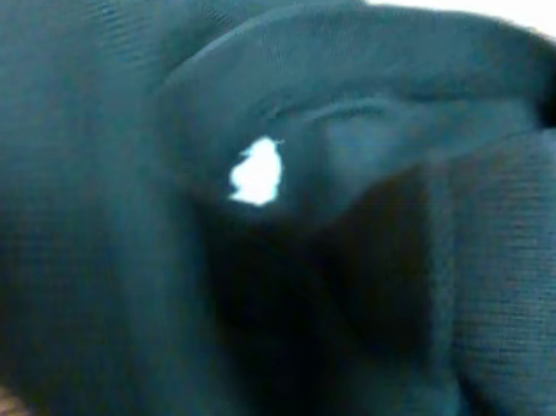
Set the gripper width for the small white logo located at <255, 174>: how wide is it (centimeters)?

1.1 centimetres.

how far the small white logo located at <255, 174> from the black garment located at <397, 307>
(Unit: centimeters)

5.9 centimetres.

